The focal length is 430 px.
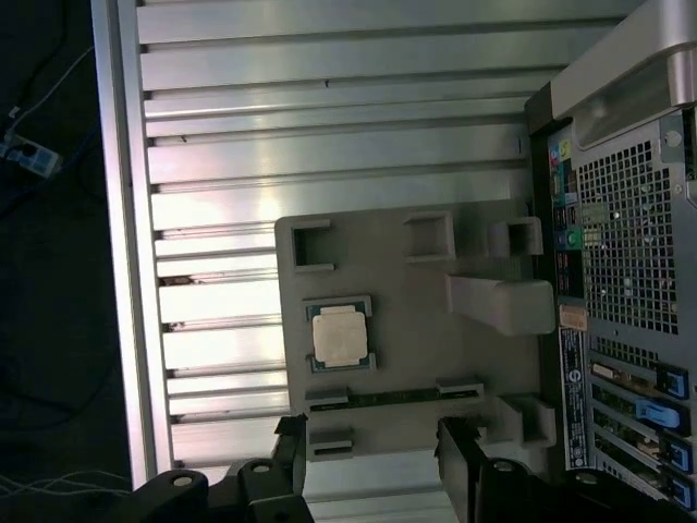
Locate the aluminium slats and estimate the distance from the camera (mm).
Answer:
[326, 162], 367 mm

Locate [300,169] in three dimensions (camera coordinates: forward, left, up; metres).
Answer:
(0.367, 0.041, 0.083)

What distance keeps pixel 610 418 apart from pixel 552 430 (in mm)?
44

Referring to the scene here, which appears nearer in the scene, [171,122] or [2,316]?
[171,122]

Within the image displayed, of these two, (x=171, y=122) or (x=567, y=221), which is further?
(x=171, y=122)

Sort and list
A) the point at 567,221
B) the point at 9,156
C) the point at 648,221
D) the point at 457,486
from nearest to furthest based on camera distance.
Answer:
the point at 457,486 → the point at 648,221 → the point at 567,221 → the point at 9,156

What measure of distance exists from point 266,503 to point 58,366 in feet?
4.376

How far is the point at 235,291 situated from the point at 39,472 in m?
1.221

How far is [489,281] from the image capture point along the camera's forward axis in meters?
0.260

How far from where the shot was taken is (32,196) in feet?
3.747

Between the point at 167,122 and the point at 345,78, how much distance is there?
6.15 inches

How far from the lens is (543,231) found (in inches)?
14.21

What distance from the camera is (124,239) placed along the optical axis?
361 mm

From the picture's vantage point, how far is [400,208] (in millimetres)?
364

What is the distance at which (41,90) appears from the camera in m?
1.146

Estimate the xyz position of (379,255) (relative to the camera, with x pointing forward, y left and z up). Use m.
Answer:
(0.364, -0.026, 0.010)

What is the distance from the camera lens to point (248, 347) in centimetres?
36.9

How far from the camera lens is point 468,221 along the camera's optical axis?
366mm
